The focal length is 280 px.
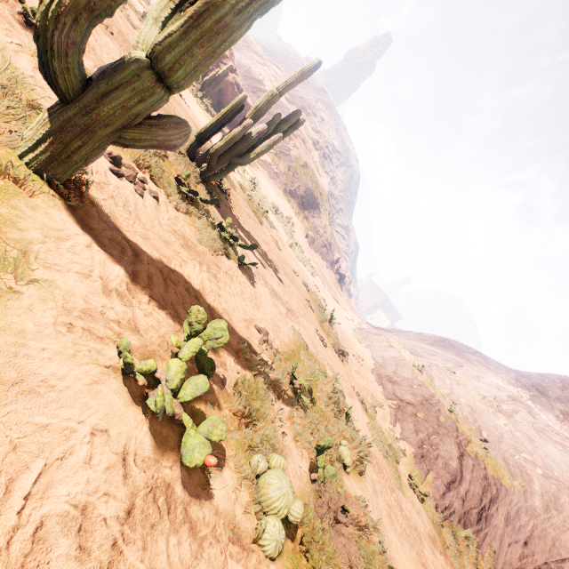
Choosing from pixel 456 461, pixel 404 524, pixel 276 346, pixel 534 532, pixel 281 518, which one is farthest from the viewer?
pixel 534 532

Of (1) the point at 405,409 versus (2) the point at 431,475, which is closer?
(2) the point at 431,475

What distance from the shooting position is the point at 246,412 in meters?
2.81

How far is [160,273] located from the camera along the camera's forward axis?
316 cm

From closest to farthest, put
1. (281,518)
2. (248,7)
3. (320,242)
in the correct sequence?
(248,7) < (281,518) < (320,242)

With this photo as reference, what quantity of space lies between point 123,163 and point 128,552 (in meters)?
4.17

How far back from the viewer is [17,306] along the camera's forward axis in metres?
1.55

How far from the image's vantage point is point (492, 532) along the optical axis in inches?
406

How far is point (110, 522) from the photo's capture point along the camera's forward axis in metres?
1.33

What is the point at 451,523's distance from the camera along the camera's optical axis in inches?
368

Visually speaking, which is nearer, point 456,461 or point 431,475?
point 431,475

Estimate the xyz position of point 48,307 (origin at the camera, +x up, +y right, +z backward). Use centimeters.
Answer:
(-14, -141, -170)

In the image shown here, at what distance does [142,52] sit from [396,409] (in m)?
13.4

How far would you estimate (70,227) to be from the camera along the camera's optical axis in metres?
2.26

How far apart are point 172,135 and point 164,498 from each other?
2672 millimetres

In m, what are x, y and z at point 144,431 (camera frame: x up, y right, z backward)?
(-0.93, -0.88, -1.80)

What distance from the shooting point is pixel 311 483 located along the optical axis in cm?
349

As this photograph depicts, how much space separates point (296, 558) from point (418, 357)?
21623mm

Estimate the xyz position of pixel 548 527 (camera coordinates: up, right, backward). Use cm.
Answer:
(-1006, 1091, -1177)

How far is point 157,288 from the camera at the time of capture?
287cm

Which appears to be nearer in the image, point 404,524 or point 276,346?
point 276,346

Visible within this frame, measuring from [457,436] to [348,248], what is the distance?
59.7 metres

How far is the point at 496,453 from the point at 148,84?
61.6ft
